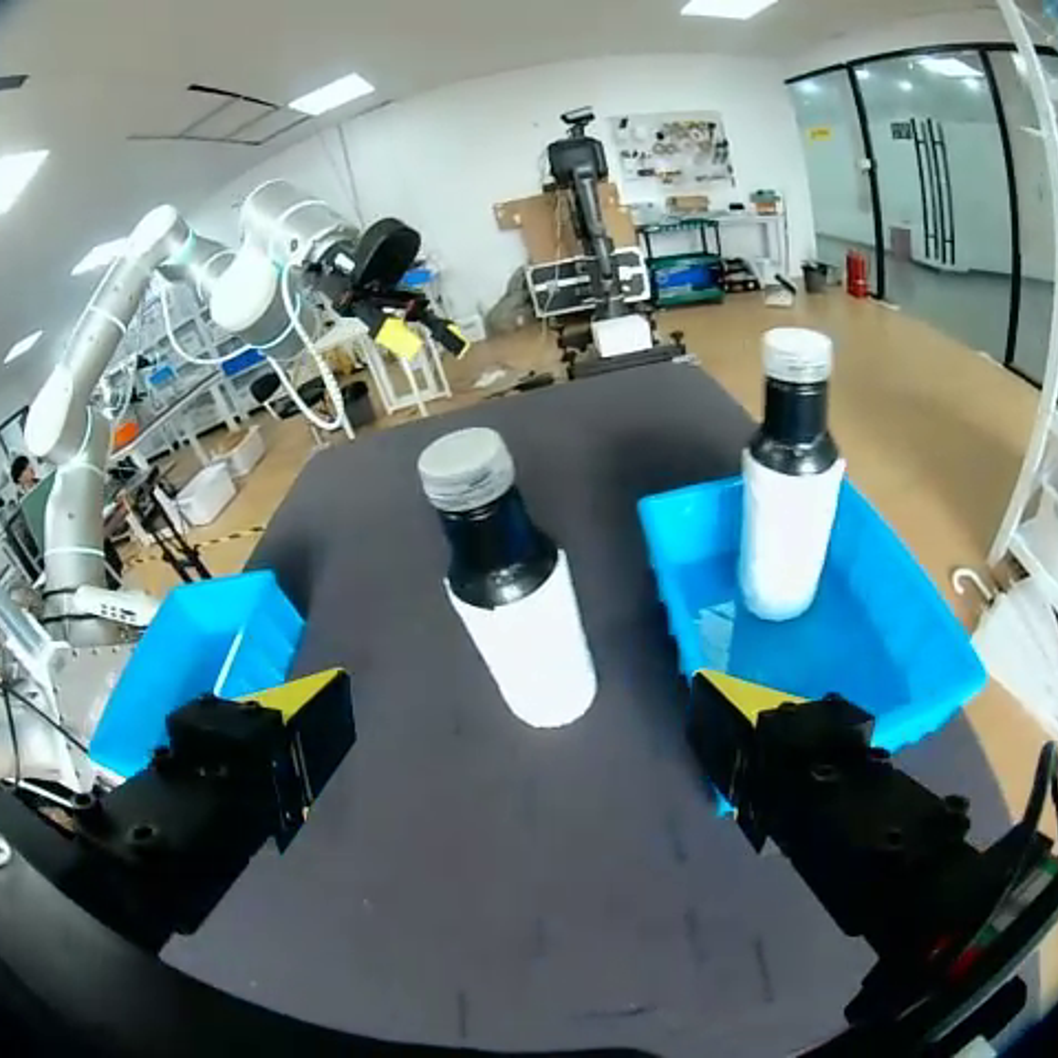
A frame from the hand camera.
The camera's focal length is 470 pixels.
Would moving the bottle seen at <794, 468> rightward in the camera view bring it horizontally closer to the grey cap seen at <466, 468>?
No.
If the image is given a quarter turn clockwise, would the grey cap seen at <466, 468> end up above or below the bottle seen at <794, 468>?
Above.
